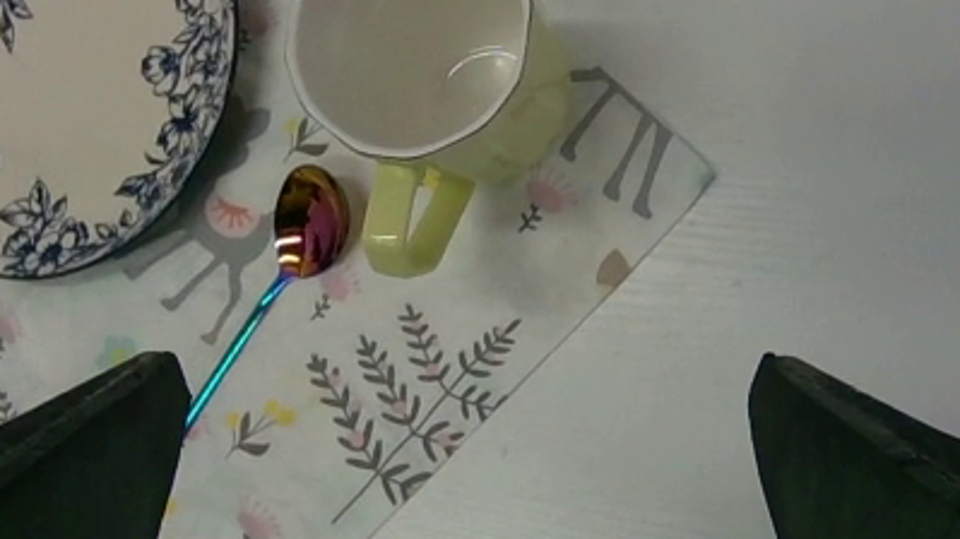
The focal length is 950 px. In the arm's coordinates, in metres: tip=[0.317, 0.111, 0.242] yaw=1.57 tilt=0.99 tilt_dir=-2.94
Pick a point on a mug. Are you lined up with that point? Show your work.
Mug: pixel (424, 58)
Spot straight below the gripper: (643, 349)
Gap right in the image ≈ -0.072 m
Gap up in the image ≈ 0.108 m
Image right, in the arm's axes = (cos(yaw), sin(yaw)) = (cos(1.57), sin(1.57)) = (0.001, 1.000)
Image up, in the arm's axes = (-sin(yaw), cos(yaw)) = (-1.000, 0.001)
Move = gap right × image right + gap up × image up = -0.072 × (0.001, 1.000) + 0.108 × (-1.000, 0.001) = (-0.108, -0.072) m
Target = tip + move = (0.317, 0.111) + (-0.108, -0.072) = (0.209, 0.039) m
Length of the move = √((-0.108)² + (-0.072)²) = 0.130 m
Lined up (within 0.02 m)? 0.130 ≥ 0.02, so no
